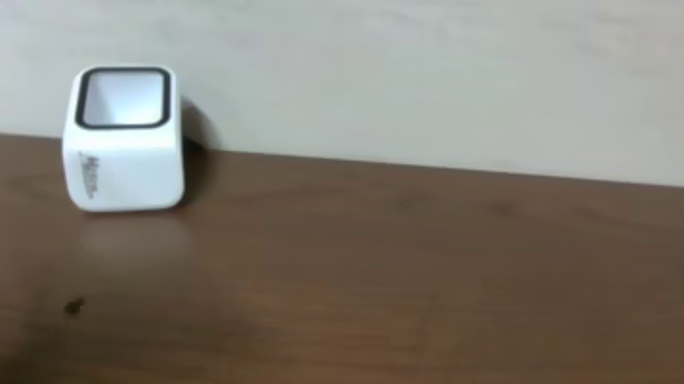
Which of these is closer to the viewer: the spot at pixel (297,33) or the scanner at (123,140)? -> scanner at (123,140)
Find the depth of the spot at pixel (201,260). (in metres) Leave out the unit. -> 0.444
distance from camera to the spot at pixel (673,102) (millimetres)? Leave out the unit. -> 551
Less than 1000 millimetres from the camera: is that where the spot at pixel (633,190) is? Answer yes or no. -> yes
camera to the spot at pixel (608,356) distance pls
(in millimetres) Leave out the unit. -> 362
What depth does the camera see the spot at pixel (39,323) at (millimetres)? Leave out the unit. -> 379
